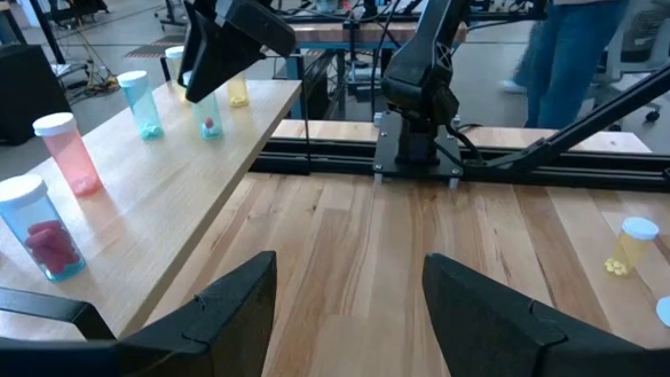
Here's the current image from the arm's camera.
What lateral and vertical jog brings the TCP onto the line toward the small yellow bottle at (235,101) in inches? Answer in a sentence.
Before approaching the small yellow bottle at (235,101), the arm must first move 4.5 inches to the left and 0.9 inches up.
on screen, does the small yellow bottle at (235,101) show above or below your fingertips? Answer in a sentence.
In the picture, the small yellow bottle at (235,101) is above the fingertips.
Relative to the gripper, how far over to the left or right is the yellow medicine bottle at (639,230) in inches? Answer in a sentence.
I need to move sideways to line up with the yellow medicine bottle at (639,230), and the move is 11.4 inches to the right.
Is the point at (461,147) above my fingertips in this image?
Yes.
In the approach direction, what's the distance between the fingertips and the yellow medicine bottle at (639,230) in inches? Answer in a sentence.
Projected onto the approach axis, the distance from the fingertips to the yellow medicine bottle at (639,230) comes to 8.8 inches.
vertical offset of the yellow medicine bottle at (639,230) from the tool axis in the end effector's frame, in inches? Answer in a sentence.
In the tool frame, the vertical correction needed to align with the yellow medicine bottle at (639,230) is 3.4 inches down.
